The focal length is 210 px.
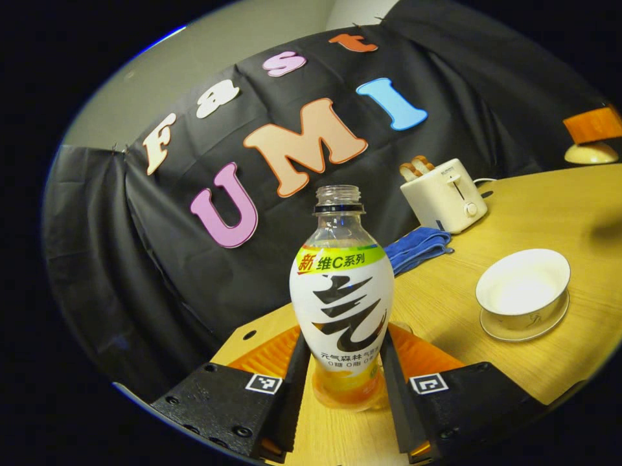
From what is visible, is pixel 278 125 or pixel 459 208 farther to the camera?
pixel 278 125

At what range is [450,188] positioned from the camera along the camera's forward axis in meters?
0.337

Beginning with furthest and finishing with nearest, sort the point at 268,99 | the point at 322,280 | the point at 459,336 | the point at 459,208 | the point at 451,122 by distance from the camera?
the point at 268,99 > the point at 451,122 > the point at 459,208 > the point at 459,336 > the point at 322,280

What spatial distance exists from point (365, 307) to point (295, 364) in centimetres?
4.9

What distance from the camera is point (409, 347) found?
3.48 inches

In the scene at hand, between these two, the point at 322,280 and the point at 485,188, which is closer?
the point at 322,280

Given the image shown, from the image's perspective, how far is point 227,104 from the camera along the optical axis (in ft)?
2.284

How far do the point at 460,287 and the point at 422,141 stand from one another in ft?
2.065

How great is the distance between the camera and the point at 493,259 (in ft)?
0.671

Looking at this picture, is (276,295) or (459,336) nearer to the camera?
(459,336)

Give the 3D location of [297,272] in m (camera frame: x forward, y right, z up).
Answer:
(0.100, -0.007, -0.022)

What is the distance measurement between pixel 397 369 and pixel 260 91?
1004 mm

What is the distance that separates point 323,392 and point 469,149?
859 mm

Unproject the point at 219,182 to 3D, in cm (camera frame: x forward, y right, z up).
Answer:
(71.2, -35.1, 21.5)

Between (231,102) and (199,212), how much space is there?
1.823 ft

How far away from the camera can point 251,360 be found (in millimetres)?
85

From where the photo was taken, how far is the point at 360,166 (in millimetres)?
658

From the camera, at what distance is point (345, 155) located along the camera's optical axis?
2.148 ft

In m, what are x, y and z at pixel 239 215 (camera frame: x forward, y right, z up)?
(0.721, -0.262, 0.070)

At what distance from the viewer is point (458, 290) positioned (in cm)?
20.3

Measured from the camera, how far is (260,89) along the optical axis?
2.197 ft

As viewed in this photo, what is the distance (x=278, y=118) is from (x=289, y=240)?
1.710ft

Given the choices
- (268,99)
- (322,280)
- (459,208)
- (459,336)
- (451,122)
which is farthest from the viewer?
(268,99)
